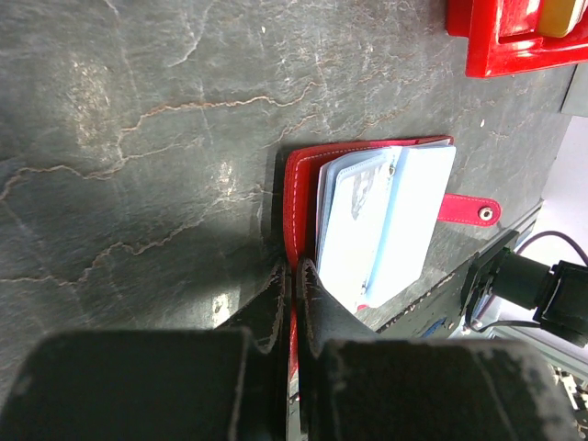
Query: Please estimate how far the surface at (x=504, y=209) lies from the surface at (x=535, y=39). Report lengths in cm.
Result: 35.8 cm
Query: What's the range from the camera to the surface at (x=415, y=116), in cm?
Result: 19.3 cm
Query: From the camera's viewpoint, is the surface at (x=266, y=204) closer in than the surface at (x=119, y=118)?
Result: No
